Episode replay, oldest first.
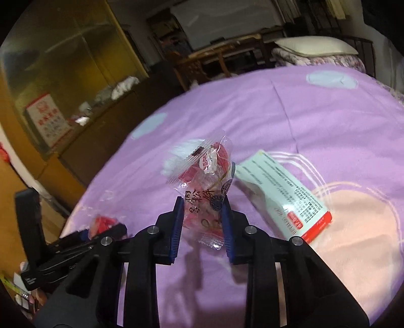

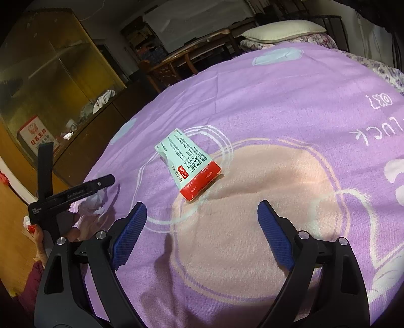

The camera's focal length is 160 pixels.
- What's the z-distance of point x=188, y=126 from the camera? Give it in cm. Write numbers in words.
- twenty-six centimetres
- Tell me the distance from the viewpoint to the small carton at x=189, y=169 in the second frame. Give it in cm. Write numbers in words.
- fifteen centimetres
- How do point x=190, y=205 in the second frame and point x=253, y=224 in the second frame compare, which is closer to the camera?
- point x=253, y=224 in the second frame
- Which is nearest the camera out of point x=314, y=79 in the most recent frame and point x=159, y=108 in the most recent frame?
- point x=314, y=79 in the most recent frame
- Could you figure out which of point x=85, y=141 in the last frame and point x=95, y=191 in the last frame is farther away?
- point x=85, y=141 in the last frame
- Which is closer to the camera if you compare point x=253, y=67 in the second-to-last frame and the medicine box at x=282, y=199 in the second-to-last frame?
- the medicine box at x=282, y=199 in the second-to-last frame
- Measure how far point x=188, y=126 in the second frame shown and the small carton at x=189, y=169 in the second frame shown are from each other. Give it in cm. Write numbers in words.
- thirteen centimetres
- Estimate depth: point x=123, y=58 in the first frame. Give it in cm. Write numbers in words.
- one hundred six centimetres
